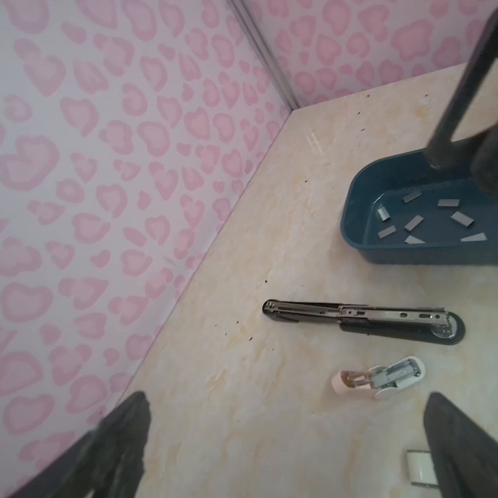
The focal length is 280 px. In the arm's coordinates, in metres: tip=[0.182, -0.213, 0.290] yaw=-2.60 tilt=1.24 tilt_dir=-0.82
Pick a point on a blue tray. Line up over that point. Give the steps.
Blue tray: at (452, 257)
Where the gripper would land: (422, 468)
Gap right in the picture ≈ 0.098 m
Gap up in the picture ≈ 0.193 m
Picture right, in the arm's axes = (cos(yaw), sin(yaw)) = (cos(-2.60), sin(-2.60)) = (-0.857, -0.516)
Picture up, in the arm's axes = (-sin(yaw), cos(yaw)) = (0.516, -0.857)
Move = gap right × picture right + gap up × picture up = 0.098 × (-0.857, -0.516) + 0.193 × (0.516, -0.857) = (0.016, -0.216) m
Target = tip + move = (0.182, -0.213) + (0.016, -0.216) = (0.198, -0.429) m
Length of the move = √(0.016² + (-0.216)²) = 0.217 m
Lined up already (within 0.02 m)? 0.217 ≥ 0.02, so no
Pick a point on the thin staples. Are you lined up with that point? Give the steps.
Thin staples: at (413, 222)
Where the gripper would land: (422, 468)
Gap right in the picture ≈ 0.074 m (measured in the arm's xy plane; from this camera angle, the point appears left of the landing spot)
Gap up in the picture ≈ 0.284 m
Picture right, in the arm's axes = (cos(yaw), sin(yaw)) = (cos(-2.60), sin(-2.60)) = (-0.857, -0.516)
Picture up, in the arm's axes = (-sin(yaw), cos(yaw)) = (0.516, -0.857)
Move = gap right × picture right + gap up × picture up = 0.074 × (-0.857, -0.516) + 0.284 × (0.516, -0.857) = (0.083, -0.282) m
Target = tip + move = (0.182, -0.213) + (0.083, -0.282) = (0.265, -0.495) m
Length of the move = √(0.083² + (-0.282)²) = 0.294 m
Lined up (within 0.02 m)? 0.294 ≥ 0.02, so no
